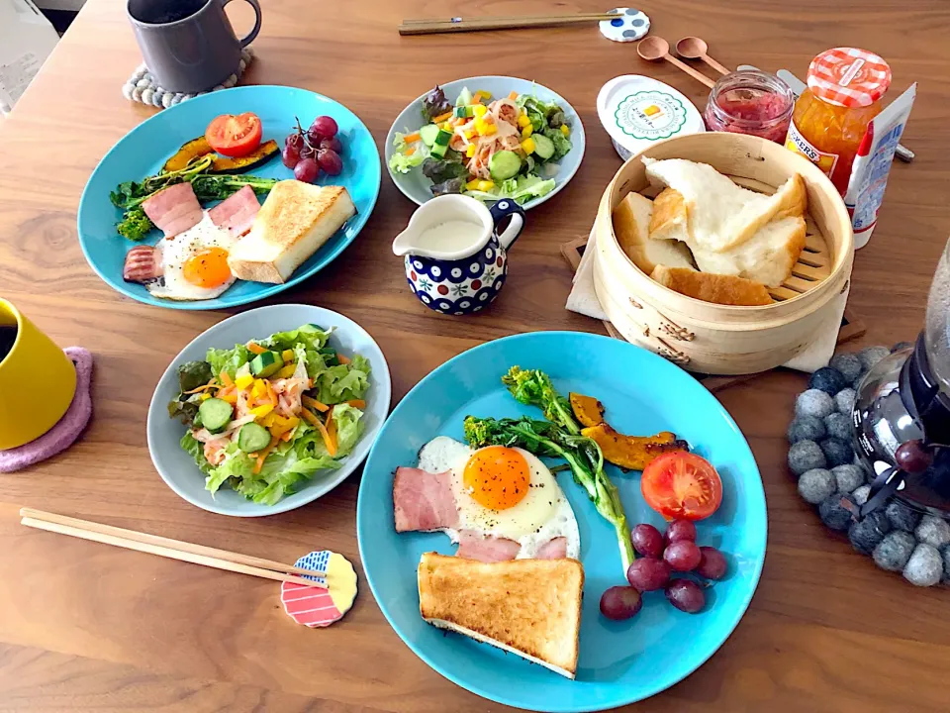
What distance is the surface at (284, 590) from the camera at, in cm? Return JSON.
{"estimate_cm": 65.9}

I need the actual distance from the fried egg located at (504, 495) to the white bowl located at (243, 334), not the on-screen one. (in cm) Return JSON.
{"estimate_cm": 23.8}

Estimate the distance from the camera to the bamboo steamer basket. (in cm) Return JSON.
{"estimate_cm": 65.5}

the depth at the blue plate located at (194, 125), in cm? Return JSON.
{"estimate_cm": 91.6}

What's the distance to the surface at (150, 507) from the camera position, in cm? Return JSON.
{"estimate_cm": 70.7}

Find the distance between the white bowl located at (243, 334) and the camera. (in cm) Return JSON.
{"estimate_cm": 75.4}

